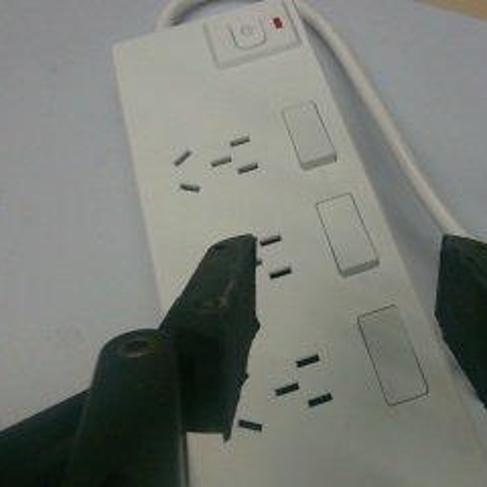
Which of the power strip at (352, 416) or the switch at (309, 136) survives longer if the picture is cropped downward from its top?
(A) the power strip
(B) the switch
A
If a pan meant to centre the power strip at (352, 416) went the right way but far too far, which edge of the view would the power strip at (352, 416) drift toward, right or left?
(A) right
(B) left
B
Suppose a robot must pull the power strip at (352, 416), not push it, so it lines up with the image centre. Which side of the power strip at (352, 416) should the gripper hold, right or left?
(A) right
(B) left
B
